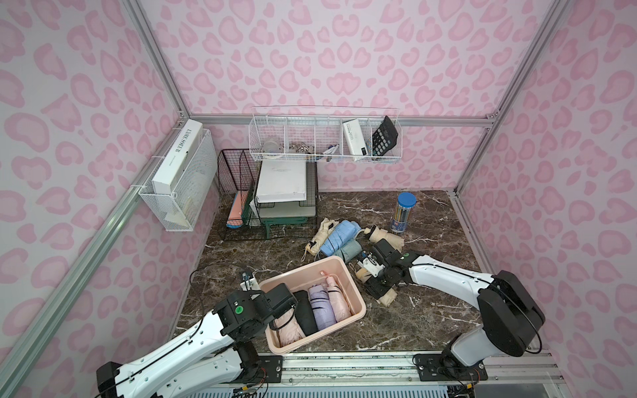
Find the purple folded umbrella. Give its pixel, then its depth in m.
(324, 316), 0.815 m
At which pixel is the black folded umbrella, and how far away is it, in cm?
(306, 317), 81.4 cm
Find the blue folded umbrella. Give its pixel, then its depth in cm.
(345, 231), 99.2 cm
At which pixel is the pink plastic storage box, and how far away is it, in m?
(336, 267), 0.839 m
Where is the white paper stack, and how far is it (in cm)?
(285, 181), 92.5 cm
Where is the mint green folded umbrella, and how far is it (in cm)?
(350, 250), 97.0 cm
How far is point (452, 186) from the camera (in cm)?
126.1
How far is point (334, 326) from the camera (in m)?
0.694
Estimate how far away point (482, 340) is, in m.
0.532
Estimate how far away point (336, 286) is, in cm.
86.7
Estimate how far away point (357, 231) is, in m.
1.038
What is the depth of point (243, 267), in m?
0.977
